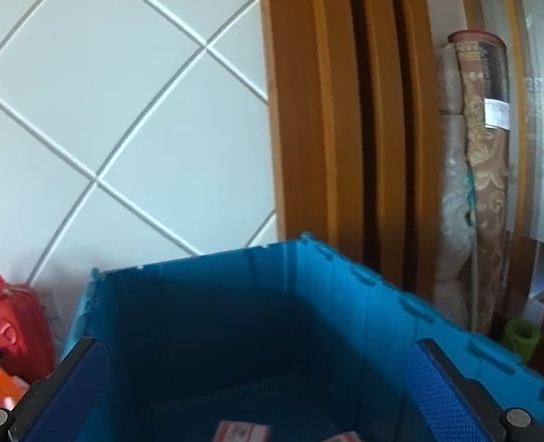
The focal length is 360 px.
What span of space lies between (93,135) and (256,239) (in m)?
0.501

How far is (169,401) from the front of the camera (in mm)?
642

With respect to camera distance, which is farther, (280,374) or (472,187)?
(472,187)

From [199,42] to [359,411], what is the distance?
33.88 inches

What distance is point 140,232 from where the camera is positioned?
853mm

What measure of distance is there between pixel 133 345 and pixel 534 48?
5.077 ft

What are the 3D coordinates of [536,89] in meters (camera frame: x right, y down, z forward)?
(0.974, -0.491, 1.000)

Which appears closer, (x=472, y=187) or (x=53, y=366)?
(x=53, y=366)

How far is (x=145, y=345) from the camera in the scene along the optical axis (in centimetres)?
61.7

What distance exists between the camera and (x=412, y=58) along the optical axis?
871mm

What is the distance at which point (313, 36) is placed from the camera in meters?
0.795

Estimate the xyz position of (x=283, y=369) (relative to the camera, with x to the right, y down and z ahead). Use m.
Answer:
(0.026, 0.310, 0.716)

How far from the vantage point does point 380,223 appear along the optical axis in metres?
0.933

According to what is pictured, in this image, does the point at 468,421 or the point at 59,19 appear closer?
the point at 468,421

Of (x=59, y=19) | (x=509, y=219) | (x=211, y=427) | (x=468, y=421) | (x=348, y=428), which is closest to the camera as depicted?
(x=468, y=421)

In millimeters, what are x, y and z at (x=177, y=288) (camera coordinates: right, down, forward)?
(-168, 120, 624)

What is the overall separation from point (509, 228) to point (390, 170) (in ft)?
2.218

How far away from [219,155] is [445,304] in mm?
855

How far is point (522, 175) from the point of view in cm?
108.5

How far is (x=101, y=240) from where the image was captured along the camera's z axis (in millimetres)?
819

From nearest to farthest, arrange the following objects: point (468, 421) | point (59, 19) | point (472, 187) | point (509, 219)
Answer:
point (468, 421), point (59, 19), point (472, 187), point (509, 219)

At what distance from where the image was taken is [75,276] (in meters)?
0.807

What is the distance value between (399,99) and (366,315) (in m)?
0.631
